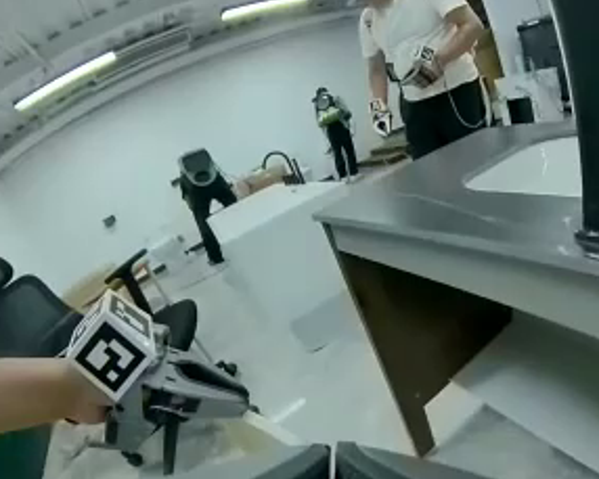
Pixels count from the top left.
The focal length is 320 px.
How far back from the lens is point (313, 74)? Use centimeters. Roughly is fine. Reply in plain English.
The camera sees point (313, 74) at a depth of 493 centimeters.
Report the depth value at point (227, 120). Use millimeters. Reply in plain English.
The distance from the camera to point (227, 120) is 4694 millimeters.
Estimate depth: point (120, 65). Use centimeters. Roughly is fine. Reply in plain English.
From the lens, point (120, 65) is about 364 centimeters away.
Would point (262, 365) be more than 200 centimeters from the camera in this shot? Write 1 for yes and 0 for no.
0
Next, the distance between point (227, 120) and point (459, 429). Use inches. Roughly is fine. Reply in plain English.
distance from point (227, 120) to point (459, 429) is roughly 191 inches
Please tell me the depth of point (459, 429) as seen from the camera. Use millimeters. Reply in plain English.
Relative to the camera, point (459, 429) sits at a depth of 745 millimeters.
